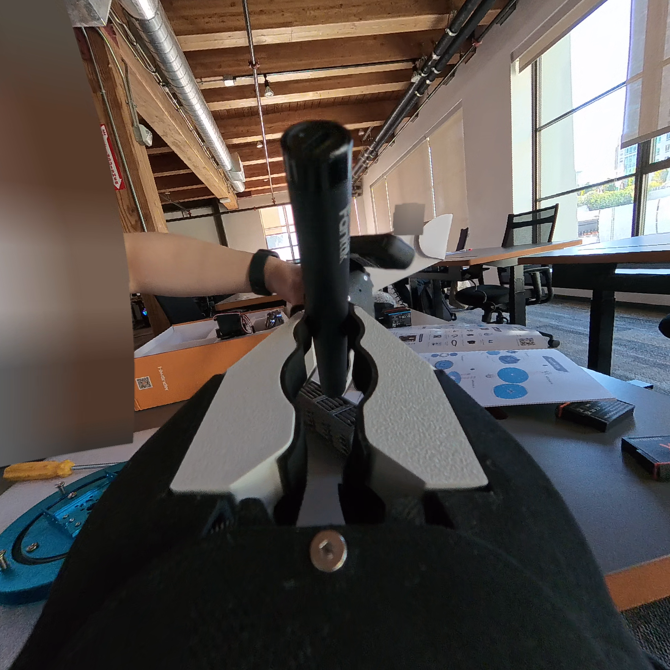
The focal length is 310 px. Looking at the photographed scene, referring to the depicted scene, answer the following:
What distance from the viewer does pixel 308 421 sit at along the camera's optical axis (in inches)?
13.80

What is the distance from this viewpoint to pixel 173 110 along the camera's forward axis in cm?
379.5

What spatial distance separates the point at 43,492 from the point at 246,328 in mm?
359

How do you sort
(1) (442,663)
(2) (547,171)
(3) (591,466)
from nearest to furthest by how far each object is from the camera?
(1) (442,663), (3) (591,466), (2) (547,171)

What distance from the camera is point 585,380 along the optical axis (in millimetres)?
329

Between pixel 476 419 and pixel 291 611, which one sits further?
pixel 476 419

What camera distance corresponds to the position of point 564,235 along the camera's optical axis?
3.640 m

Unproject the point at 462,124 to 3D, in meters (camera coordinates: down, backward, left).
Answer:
(-3.130, -4.623, -1.907)

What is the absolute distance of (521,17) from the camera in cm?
332.3

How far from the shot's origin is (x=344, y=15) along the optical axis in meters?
3.115

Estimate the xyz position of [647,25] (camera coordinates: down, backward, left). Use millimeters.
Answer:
(-2520, -2543, -2550)

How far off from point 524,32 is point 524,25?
0.221ft

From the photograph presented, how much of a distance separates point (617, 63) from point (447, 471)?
4485mm

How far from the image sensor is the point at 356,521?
0.220m

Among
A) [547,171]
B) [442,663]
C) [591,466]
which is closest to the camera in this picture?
[442,663]

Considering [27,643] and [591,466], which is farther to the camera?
[591,466]

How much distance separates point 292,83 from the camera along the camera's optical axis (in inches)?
166.12

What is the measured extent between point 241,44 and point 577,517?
174.69 inches

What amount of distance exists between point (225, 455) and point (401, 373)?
0.177ft

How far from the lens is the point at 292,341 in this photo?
108 mm

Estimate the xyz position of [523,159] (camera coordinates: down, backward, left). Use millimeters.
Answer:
(-2153, -3815, -2324)

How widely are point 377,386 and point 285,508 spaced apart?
20.0 centimetres

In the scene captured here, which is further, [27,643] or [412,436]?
[412,436]
